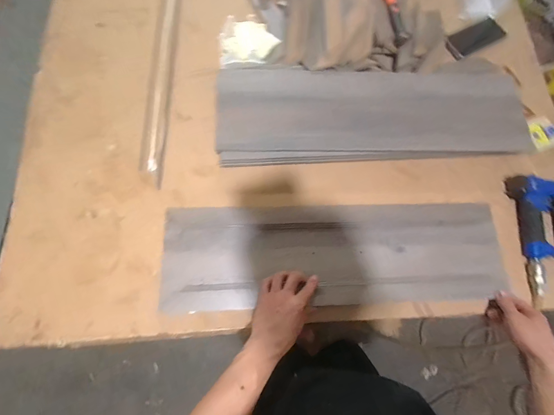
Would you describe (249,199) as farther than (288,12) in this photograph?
No

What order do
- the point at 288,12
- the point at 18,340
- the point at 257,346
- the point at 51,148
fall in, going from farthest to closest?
the point at 288,12 → the point at 51,148 → the point at 18,340 → the point at 257,346

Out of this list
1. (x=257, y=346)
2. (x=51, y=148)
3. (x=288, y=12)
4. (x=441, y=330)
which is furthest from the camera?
(x=441, y=330)

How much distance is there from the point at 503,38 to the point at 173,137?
869mm

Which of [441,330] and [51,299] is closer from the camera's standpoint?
[51,299]

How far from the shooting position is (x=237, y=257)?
0.515m

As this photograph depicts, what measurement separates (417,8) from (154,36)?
64.1 cm

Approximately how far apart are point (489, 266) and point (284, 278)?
0.414m

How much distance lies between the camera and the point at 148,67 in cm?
59.2

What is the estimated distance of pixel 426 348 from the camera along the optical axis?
4.202ft

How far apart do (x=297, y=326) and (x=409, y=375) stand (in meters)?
1.208

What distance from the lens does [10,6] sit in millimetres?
1098

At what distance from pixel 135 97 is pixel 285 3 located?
0.428 meters

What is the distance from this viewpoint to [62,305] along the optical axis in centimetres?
47.7

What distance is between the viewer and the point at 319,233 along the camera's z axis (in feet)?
1.724

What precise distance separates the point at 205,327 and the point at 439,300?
1.487 ft

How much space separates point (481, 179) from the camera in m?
0.565

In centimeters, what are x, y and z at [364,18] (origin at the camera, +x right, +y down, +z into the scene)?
(19.5, -42.3, 58.4)

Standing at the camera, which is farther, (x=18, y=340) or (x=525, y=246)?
(x=525, y=246)

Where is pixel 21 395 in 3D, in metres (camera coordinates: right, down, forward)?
(-1.135, 0.836, 1.157)

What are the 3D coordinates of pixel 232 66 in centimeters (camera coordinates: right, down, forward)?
(-10.3, -32.5, 60.2)

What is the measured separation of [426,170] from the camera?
56.5 cm

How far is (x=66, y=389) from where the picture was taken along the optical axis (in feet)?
4.050
